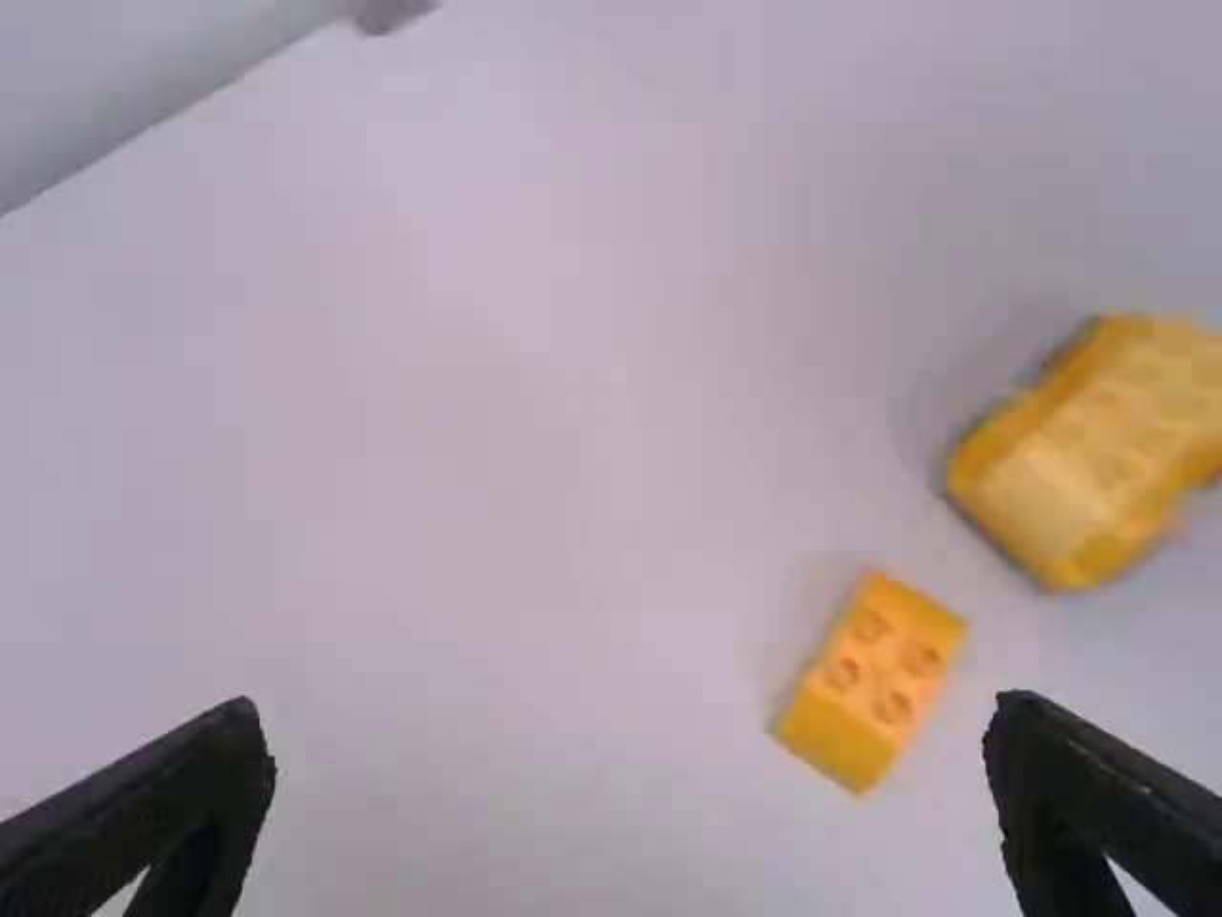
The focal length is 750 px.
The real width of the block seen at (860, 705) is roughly 32 mm.
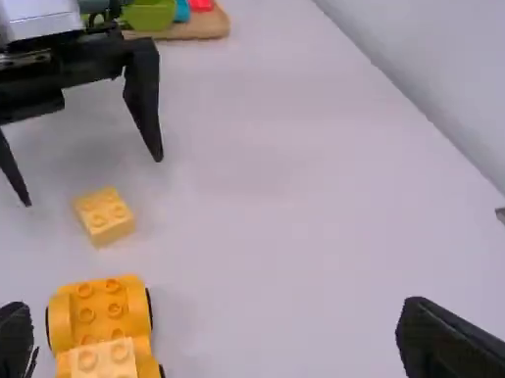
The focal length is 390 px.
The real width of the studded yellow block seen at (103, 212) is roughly 33 mm.
